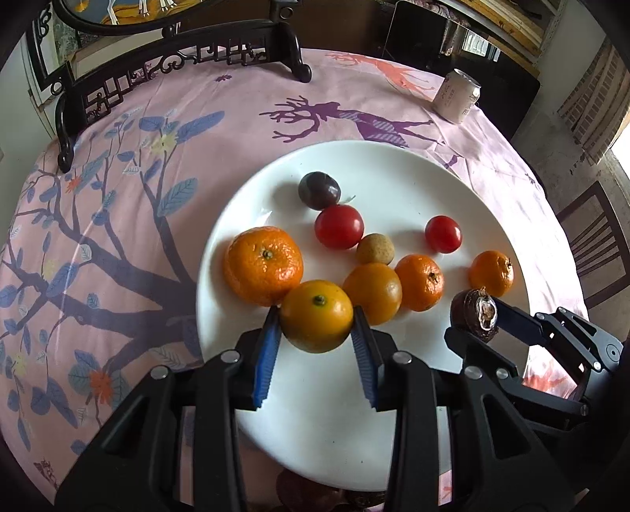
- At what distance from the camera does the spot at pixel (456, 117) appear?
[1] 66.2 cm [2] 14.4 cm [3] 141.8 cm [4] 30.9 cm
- [4]
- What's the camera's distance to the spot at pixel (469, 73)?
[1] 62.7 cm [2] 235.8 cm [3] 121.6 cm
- [3]
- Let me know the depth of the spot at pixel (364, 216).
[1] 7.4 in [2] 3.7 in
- [1]
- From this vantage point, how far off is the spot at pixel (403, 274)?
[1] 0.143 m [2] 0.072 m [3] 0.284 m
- [1]
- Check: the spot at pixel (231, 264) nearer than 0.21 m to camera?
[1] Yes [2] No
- [1]
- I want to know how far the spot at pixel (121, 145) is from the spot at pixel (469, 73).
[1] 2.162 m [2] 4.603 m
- [1]
